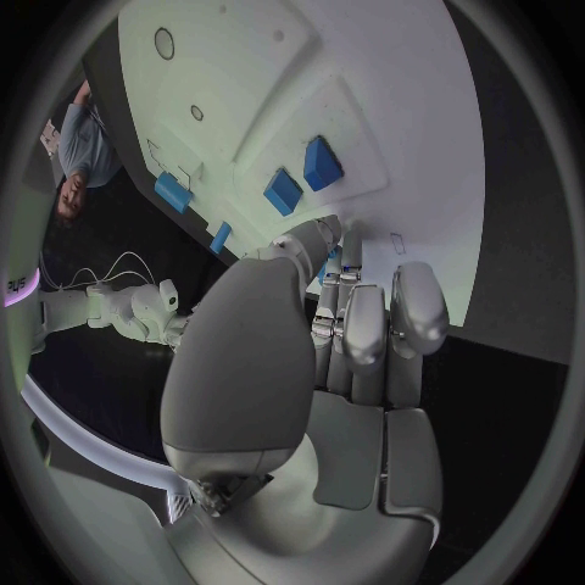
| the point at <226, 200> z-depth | 0.195m |
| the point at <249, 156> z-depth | 0.112m |
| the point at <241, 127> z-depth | 0.083m |
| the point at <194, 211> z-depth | 0.313m |
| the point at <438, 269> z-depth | 0.105m |
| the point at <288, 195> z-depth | 0.108m |
